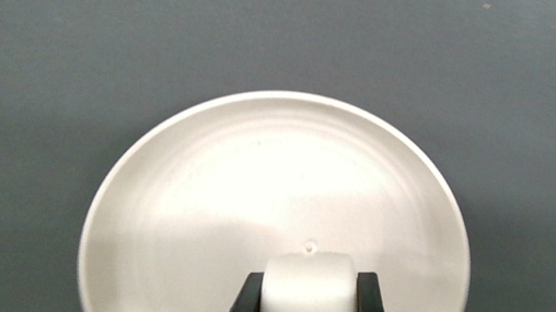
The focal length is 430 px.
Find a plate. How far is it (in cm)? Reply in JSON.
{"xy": [255, 176], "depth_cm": 22.8}
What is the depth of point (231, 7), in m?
0.214
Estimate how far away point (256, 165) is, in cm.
22.6
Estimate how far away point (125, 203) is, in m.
0.217
